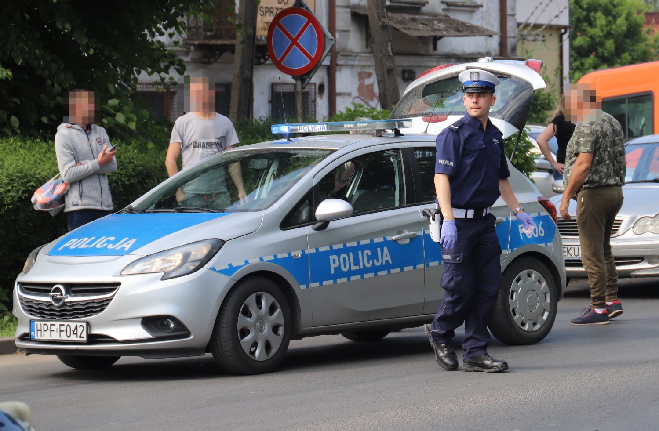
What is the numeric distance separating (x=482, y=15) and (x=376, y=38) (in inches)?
1031

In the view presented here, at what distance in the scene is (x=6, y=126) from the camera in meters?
20.0

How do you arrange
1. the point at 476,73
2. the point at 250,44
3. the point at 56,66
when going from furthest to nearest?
the point at 250,44, the point at 56,66, the point at 476,73

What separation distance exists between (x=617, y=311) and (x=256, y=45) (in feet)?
91.6

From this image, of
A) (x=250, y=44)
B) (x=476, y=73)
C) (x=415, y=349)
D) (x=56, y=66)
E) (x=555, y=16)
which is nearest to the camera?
(x=476, y=73)

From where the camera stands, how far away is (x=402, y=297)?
13.5 meters

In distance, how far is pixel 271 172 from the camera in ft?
43.9

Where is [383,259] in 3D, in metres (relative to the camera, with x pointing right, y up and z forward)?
(0.38, -0.31, 13.31)

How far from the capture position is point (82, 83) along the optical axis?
21689 mm

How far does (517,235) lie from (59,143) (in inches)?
153

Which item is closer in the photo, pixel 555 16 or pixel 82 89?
pixel 82 89

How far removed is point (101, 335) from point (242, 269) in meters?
0.96

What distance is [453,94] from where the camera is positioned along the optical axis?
22.1 m

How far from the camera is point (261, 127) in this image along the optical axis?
24.4 m

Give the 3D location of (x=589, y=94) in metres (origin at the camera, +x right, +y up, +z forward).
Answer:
(2.28, 1.06, 16.70)

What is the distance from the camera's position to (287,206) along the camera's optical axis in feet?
41.6

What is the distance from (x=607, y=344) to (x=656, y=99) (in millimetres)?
19716

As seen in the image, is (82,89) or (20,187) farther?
(82,89)

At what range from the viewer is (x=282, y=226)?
12.6 meters

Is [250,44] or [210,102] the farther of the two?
[250,44]

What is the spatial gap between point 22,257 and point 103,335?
549 centimetres

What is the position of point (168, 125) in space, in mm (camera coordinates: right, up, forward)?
(-2082, 1157, 24626)

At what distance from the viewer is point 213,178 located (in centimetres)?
1373
